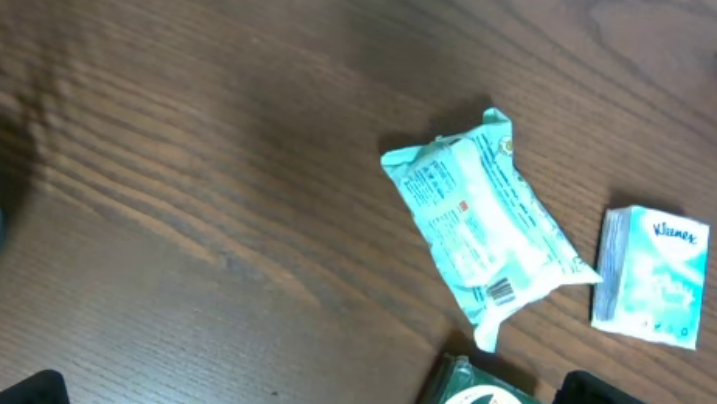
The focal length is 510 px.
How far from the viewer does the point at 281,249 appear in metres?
0.293

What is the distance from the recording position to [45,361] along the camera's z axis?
0.256 m

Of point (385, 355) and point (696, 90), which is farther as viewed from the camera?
point (696, 90)

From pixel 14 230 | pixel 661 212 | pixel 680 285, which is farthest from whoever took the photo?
pixel 661 212

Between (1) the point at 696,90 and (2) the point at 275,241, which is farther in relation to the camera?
(1) the point at 696,90

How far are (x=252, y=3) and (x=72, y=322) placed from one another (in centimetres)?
21.9

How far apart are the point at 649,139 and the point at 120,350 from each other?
0.357 metres

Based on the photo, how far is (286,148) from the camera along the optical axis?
0.304 m

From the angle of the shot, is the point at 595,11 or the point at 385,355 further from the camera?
the point at 595,11

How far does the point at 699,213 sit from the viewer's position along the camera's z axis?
350mm

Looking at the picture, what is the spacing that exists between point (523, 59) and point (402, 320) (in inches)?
7.41

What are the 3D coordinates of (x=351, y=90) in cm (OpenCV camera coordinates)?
(-0.5, -6.9, 31.9)

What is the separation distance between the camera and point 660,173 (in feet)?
1.147

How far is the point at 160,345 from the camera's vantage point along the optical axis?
269mm

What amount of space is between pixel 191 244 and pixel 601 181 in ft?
0.856

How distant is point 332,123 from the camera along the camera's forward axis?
1.026ft

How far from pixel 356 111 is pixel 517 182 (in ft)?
0.342

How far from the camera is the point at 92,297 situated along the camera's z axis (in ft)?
0.875

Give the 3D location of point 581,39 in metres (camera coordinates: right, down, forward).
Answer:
(0.148, -0.108, 0.357)

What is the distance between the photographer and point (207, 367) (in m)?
0.272

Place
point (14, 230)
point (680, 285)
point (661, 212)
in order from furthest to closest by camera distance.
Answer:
point (661, 212) > point (680, 285) > point (14, 230)

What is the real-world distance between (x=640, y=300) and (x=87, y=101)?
13.32 inches

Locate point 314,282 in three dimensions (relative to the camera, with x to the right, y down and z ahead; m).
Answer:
(-0.027, 0.047, 0.293)
